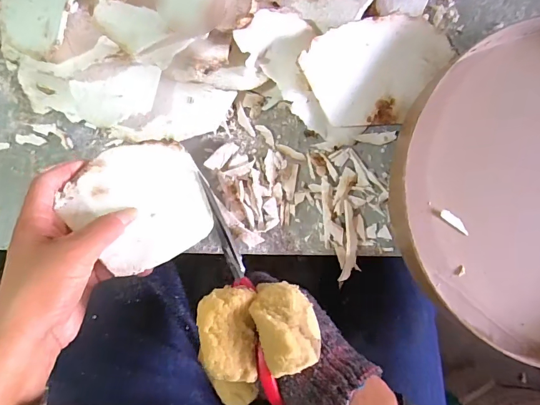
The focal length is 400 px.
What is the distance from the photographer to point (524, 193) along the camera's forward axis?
37.9 centimetres

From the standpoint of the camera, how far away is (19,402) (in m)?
0.234

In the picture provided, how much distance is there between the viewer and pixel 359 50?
35.9 centimetres

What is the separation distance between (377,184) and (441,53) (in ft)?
0.464

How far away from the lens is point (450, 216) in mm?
368

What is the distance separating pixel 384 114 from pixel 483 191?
117mm

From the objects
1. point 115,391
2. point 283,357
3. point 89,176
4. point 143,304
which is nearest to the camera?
point 283,357

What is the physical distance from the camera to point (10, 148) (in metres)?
0.367

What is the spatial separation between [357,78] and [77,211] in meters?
0.262

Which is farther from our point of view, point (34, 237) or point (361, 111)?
point (361, 111)

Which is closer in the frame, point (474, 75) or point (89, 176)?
point (89, 176)

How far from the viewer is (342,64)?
35.2 centimetres

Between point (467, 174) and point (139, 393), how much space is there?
36.7 cm

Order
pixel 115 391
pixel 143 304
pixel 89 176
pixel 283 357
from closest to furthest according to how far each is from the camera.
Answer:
pixel 283 357, pixel 89 176, pixel 115 391, pixel 143 304

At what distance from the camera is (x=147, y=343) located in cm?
38.4

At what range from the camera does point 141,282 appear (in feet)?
1.308

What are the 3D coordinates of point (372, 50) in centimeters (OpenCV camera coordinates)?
(9.3, -13.8, 36.3)

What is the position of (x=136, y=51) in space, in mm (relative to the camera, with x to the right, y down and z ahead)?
(-108, -122, 319)

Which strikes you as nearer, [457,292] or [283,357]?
[283,357]

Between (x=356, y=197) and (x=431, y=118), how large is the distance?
0.102 m

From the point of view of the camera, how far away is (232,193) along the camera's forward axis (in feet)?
1.187

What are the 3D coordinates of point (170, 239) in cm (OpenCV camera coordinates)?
(-7.7, 2.9, 30.6)

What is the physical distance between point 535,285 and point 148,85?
399 millimetres
